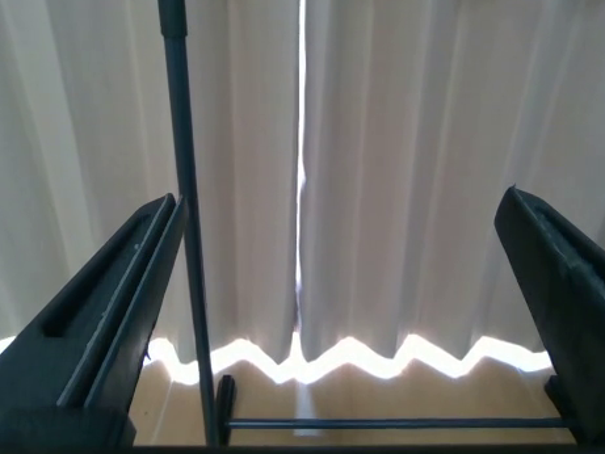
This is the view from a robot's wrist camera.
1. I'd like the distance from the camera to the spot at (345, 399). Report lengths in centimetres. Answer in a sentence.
From the lens, the spot at (345, 399) is about 92.6 cm away.
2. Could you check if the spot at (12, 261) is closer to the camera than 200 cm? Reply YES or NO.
YES.
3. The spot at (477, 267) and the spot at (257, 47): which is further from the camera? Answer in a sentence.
Between the spot at (477, 267) and the spot at (257, 47), the one lying at greater depth is the spot at (477, 267).
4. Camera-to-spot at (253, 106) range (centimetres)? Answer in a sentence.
The spot at (253, 106) is at a depth of 76.1 cm.
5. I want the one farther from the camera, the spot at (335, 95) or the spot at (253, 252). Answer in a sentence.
Given the spot at (335, 95) and the spot at (253, 252), the farther one from the lens is the spot at (253, 252).
